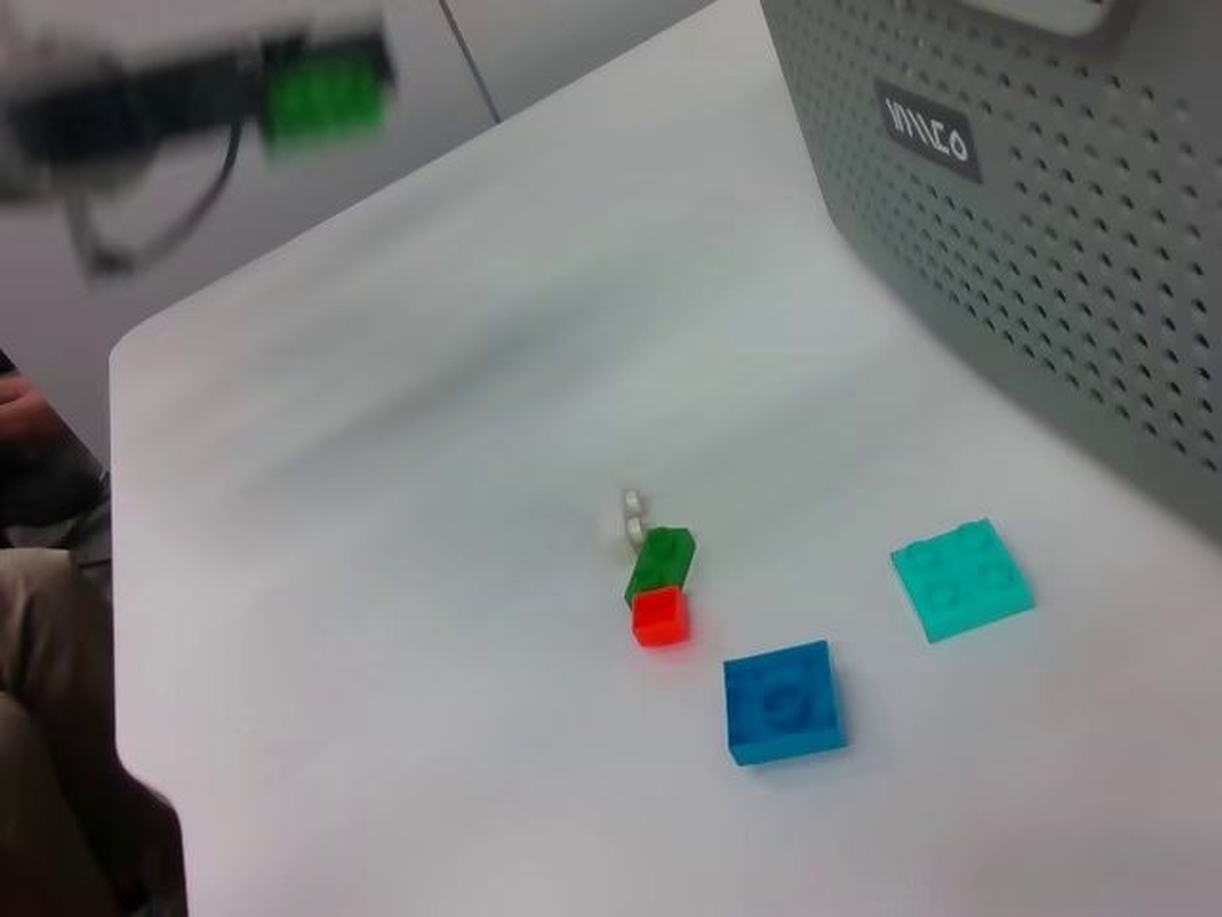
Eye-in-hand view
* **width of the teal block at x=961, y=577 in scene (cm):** 3.2
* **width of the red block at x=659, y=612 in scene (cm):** 1.8
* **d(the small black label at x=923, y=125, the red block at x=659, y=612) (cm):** 17.3
